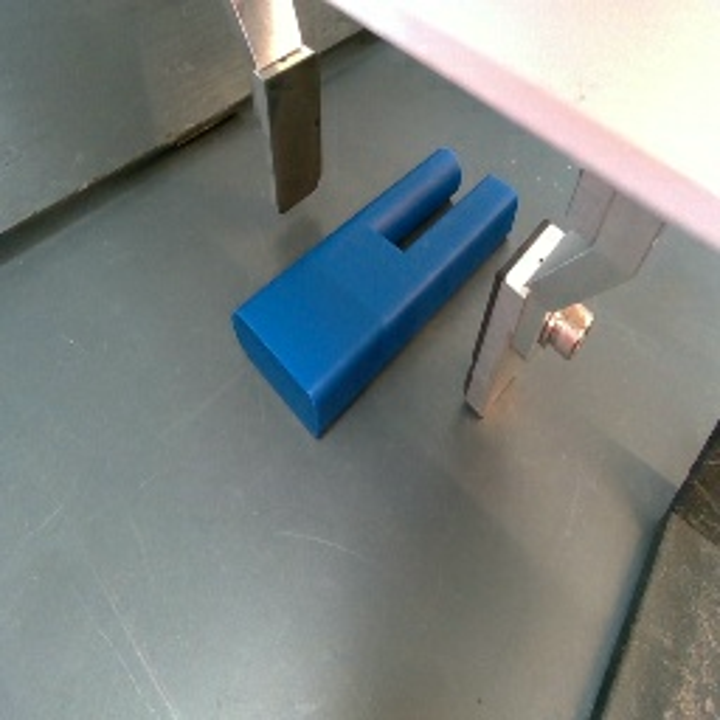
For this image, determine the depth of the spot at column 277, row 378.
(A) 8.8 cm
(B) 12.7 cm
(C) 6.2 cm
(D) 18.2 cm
B
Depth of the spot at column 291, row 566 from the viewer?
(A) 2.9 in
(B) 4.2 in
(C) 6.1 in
B
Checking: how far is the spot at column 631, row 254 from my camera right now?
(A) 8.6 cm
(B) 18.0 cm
A
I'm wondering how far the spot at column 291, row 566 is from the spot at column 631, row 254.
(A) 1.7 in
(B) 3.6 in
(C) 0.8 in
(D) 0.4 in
B
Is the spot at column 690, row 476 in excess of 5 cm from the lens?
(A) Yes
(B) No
A
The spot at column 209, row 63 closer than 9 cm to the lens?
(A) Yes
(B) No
B
